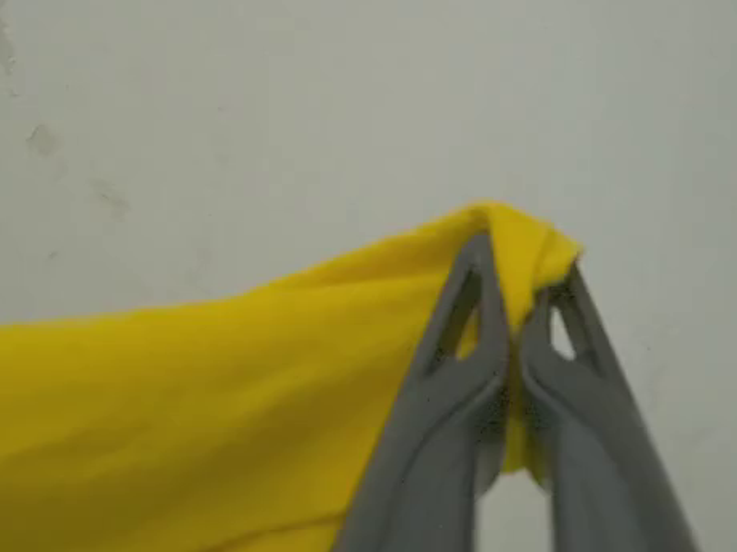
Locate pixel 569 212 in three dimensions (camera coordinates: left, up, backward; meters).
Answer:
(-0.100, 0.031, -0.387)

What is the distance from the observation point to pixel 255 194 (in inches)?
16.75

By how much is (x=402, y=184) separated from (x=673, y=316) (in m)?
0.15

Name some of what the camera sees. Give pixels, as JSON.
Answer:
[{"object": "cloth", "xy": [61, 479]}]

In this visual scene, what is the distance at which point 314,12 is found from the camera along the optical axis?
0.40m

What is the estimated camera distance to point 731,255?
373 mm

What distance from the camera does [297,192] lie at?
0.42m

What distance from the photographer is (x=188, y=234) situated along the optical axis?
438mm

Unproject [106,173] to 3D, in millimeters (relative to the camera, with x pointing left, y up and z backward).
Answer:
(135, 55, -442)

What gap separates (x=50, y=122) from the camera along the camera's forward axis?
444 millimetres

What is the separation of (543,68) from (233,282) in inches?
7.69

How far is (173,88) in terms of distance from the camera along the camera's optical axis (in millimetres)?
425

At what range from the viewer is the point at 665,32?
0.36 metres
